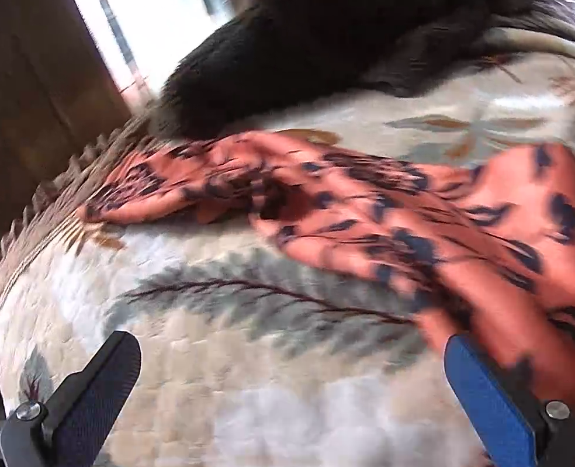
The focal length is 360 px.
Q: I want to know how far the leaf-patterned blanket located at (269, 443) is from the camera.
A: Somewhere near 6.1 in.
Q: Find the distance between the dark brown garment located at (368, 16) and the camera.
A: Roughly 13.2 in from the viewpoint.
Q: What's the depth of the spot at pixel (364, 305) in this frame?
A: 7.8 in, roughly.
